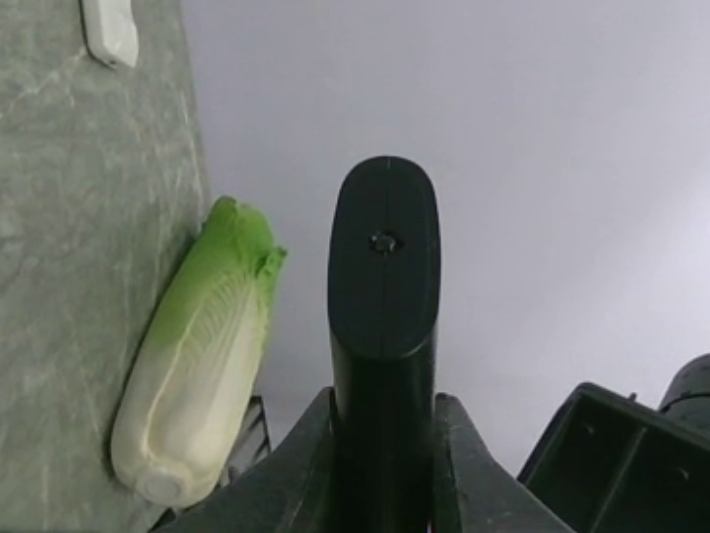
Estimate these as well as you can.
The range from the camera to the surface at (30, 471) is 389 millimetres.
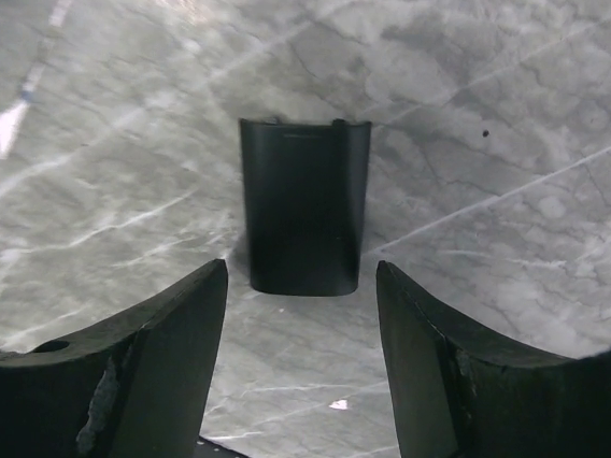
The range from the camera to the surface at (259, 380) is 201 millimetres.
